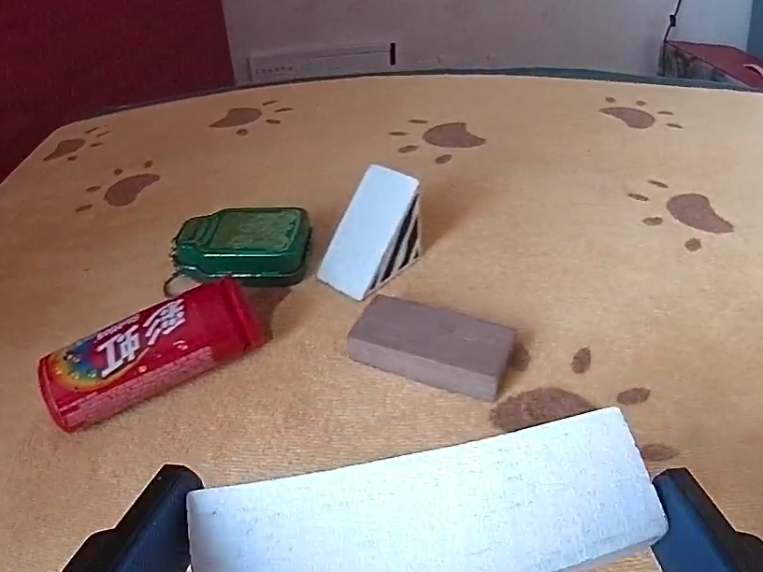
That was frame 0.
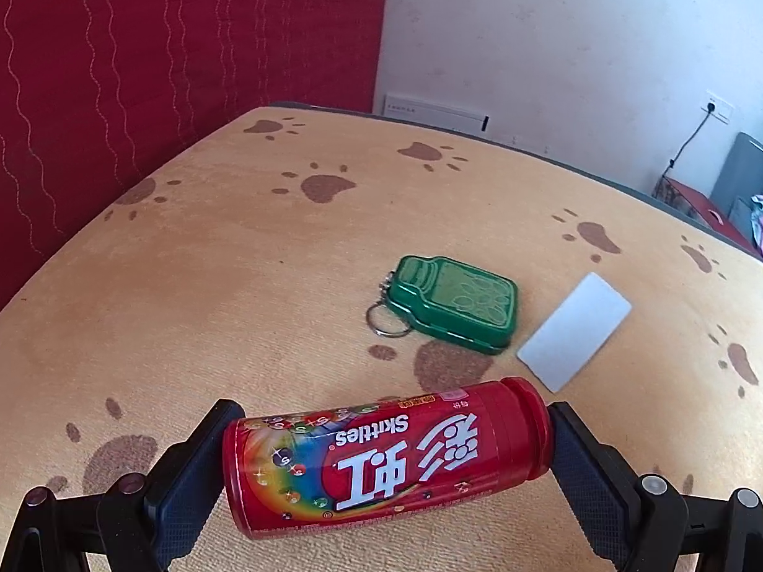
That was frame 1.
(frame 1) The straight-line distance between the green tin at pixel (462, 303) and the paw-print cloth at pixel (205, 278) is 137mm.
